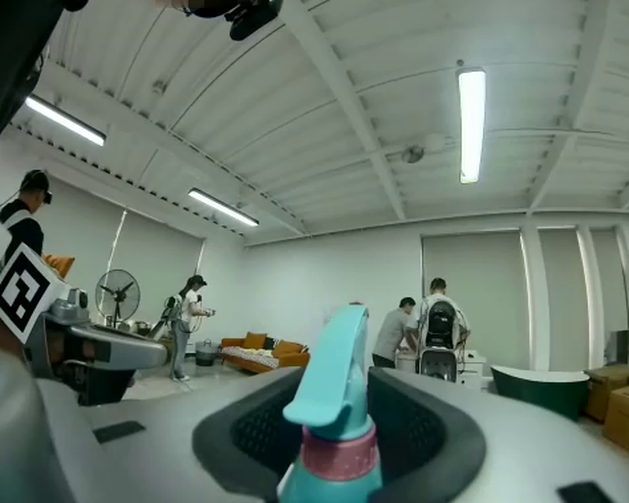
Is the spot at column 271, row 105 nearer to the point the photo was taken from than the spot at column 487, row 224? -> Yep
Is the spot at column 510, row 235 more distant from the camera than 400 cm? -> Nope
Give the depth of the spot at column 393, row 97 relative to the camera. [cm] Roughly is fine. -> 136
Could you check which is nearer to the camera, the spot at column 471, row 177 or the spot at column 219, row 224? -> spot at column 471, row 177
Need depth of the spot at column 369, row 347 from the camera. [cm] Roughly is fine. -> 270
